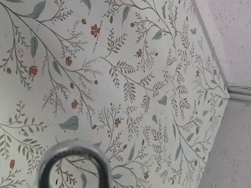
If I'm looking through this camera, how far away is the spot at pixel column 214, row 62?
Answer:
~26.1 inches
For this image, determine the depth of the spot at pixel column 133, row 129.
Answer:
~17.2 inches
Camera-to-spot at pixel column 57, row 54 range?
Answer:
~11.7 inches
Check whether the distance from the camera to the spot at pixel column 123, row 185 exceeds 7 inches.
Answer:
yes
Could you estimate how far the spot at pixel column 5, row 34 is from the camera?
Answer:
~9.5 inches
